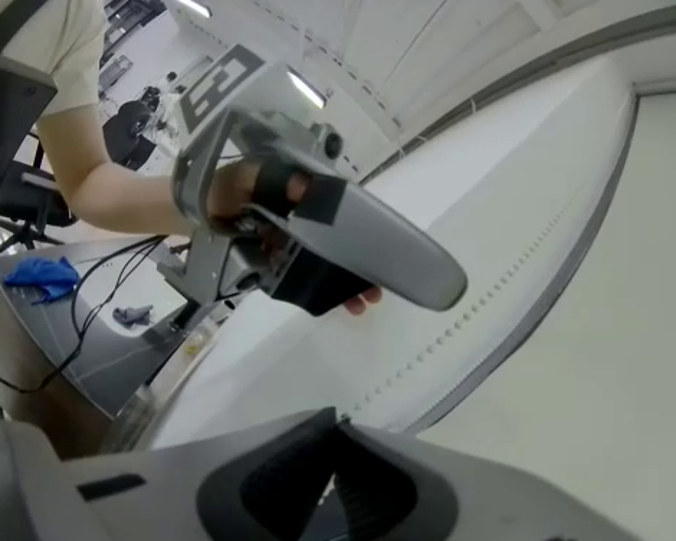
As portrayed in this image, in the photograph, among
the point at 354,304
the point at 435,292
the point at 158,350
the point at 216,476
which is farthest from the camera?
the point at 158,350

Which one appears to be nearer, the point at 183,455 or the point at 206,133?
the point at 183,455

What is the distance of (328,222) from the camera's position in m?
0.099

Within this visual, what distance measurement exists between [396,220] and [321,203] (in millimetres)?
35

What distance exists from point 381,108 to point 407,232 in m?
2.599

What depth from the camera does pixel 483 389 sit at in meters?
0.194

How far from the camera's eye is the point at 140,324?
0.567 meters

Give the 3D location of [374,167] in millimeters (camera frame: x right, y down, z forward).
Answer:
(498, -1420, 2881)

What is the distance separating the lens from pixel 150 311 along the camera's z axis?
638 millimetres

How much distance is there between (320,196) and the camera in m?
0.100

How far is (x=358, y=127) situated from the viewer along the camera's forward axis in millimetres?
2699

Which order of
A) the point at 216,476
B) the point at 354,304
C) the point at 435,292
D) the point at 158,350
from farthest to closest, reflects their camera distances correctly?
1. the point at 158,350
2. the point at 354,304
3. the point at 435,292
4. the point at 216,476

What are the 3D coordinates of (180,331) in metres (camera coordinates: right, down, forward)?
(-0.498, 0.179, 0.573)

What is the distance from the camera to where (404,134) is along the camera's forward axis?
72.18 inches

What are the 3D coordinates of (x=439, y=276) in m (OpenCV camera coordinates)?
(0.047, 0.002, 0.095)

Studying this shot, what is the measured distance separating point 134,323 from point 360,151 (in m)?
3.508

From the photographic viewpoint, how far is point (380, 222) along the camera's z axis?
0.310ft

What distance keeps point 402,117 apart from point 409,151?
0.349 m

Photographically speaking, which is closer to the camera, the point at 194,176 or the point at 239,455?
the point at 239,455

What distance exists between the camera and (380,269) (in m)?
0.098

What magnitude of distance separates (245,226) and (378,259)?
84mm

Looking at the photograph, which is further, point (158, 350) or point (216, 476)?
point (158, 350)

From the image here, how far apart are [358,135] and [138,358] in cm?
336.3
